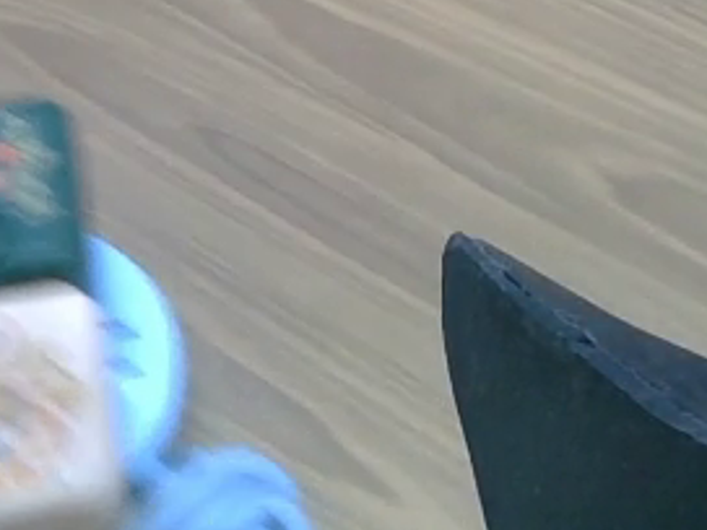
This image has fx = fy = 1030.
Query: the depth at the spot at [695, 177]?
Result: About 0.412 meters.
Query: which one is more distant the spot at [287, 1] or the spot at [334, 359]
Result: The spot at [287, 1] is further.
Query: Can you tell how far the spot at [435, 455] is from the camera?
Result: It's roughly 0.349 meters from the lens.
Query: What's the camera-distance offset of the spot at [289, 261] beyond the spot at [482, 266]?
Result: Roughly 0.233 meters farther from the camera.
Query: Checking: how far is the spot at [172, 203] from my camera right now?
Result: 0.373 meters or so.
